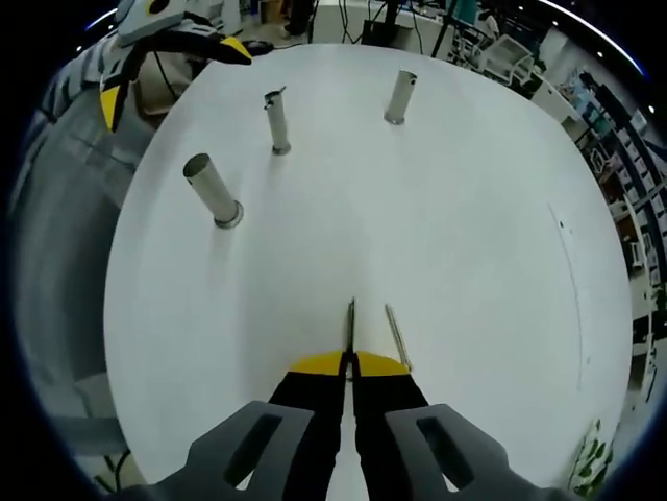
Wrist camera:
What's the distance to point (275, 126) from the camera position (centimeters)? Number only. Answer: 15.7
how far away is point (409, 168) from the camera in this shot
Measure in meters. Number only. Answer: 0.195
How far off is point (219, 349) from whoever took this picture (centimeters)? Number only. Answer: 12.8
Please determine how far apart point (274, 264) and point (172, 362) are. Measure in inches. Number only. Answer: 4.7
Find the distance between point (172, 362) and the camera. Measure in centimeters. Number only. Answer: 11.8
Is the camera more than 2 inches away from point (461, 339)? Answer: Yes.
